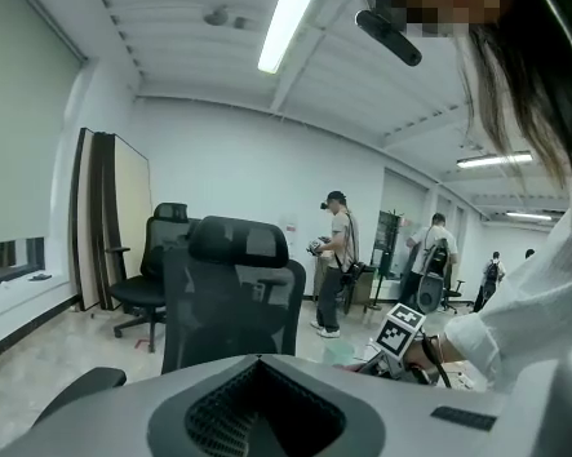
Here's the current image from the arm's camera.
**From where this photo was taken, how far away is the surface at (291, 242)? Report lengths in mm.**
It's 2995 mm away.

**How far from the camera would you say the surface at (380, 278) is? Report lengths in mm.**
Approximately 3372 mm.

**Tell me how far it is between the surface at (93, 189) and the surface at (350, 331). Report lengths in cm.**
~334.9 cm

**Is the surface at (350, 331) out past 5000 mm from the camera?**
no

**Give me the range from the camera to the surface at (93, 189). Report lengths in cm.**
Estimated at 142.0 cm.

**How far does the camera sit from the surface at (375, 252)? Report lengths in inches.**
Around 143.6 in.

